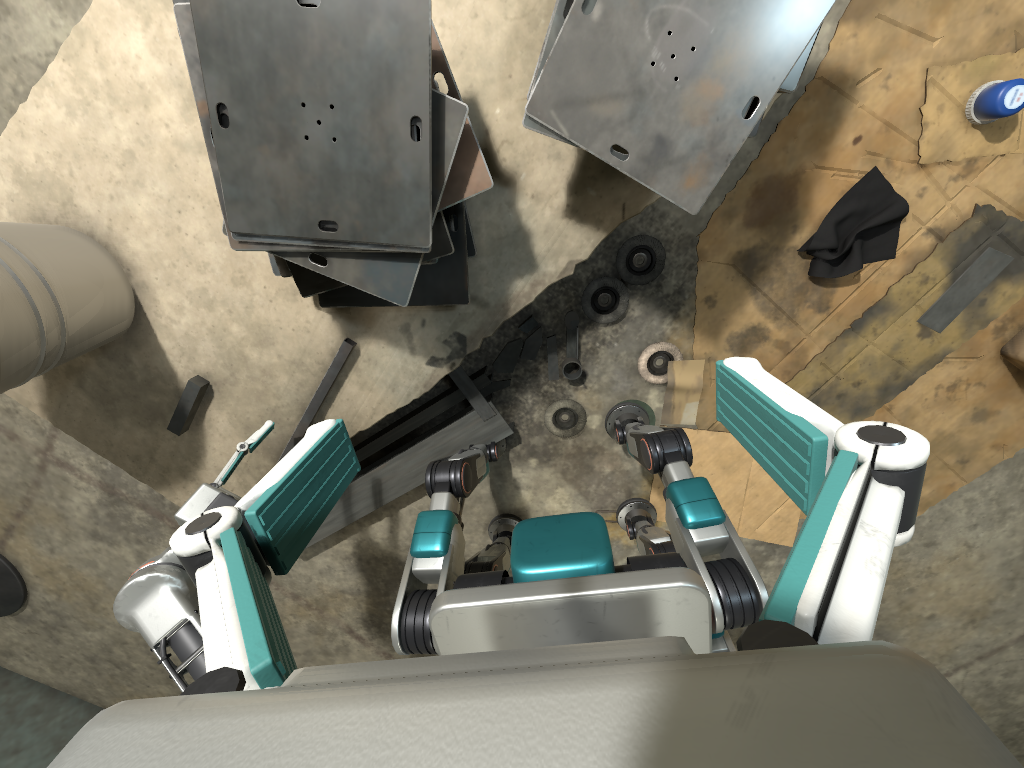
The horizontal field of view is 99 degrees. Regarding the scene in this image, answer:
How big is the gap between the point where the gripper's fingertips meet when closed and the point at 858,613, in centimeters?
11.6

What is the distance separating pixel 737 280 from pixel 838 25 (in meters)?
0.409

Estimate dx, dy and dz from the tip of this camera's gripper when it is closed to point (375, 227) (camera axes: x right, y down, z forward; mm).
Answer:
(-169, -201, 349)

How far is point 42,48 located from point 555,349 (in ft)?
3.492

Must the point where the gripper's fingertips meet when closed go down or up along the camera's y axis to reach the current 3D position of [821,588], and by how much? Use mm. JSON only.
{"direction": "down", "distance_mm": 19}

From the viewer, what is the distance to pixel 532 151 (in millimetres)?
654

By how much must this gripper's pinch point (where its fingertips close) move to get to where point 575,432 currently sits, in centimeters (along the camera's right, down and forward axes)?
(14.0, 9.7, 82.0)

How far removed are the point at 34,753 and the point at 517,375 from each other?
193.8cm

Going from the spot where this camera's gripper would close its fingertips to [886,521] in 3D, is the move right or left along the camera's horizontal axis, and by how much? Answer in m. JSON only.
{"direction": "right", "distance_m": 0.069}

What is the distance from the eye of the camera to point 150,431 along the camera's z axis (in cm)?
88.1

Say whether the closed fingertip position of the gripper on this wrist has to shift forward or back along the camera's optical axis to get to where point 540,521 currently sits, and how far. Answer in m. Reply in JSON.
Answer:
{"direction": "forward", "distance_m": 0.419}

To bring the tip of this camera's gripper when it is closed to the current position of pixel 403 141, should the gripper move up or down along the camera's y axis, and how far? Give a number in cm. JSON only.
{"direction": "up", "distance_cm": 28.3}

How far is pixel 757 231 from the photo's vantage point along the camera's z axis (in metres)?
0.816

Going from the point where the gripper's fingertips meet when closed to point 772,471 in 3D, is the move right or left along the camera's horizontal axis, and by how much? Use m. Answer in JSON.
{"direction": "right", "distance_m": 0.071}

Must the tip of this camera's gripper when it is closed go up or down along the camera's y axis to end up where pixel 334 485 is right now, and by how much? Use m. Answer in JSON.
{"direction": "down", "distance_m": 0.025}

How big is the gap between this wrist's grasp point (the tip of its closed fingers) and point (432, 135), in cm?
45.7

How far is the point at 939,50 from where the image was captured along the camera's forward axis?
69.9 cm

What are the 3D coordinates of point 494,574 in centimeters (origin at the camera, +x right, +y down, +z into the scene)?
(-2.4, 26.2, 59.8)

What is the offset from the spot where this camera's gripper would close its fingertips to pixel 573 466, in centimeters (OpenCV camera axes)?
(14.1, 18.4, 86.6)

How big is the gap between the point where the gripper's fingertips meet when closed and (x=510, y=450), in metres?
0.870
